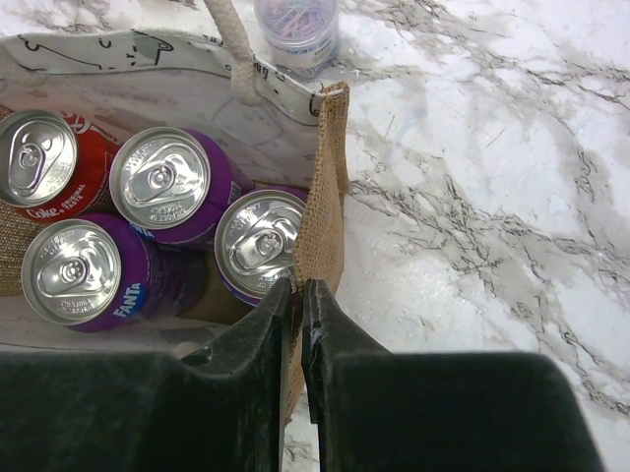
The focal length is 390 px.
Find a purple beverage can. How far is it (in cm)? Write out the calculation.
Location: (93, 275)
Edges: (100, 213), (125, 321)
Size in pixels = sqrt((125 - 100)^2 + (321 - 213)^2) = 111 px
True size ≈ 5.9 cm
Distance from the camera = focal length * true size / size in pixels = 390 * 5.9 / 111 = 20.7 cm
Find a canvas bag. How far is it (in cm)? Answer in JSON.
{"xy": [134, 81], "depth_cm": 19.8}
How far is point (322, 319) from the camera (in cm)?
10.1
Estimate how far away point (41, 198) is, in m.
0.201
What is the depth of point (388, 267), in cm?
29.8
